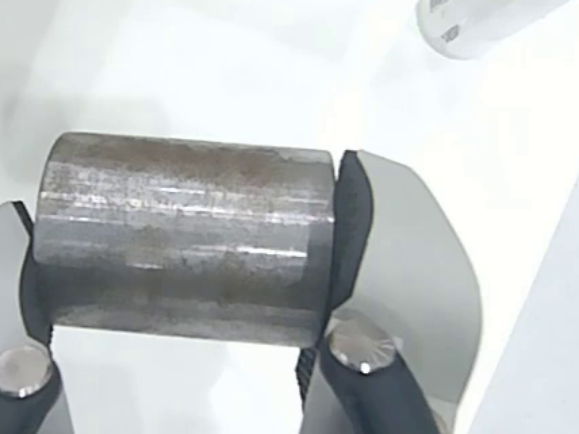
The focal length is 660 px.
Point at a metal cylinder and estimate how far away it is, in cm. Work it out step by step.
Position in the image: (153, 234)
Opposite edges: (174, 334), (190, 142)
Apparent size = √((190 - 174)² + (334 - 142)²) = 193 px
Physical size ≈ 3.3 cm
Depth = focal length · physical size / apparent size = 660 · 3.3 / 193 = 11.3 cm
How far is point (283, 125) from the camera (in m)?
0.292
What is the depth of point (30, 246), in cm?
11.1
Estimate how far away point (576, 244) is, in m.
0.901
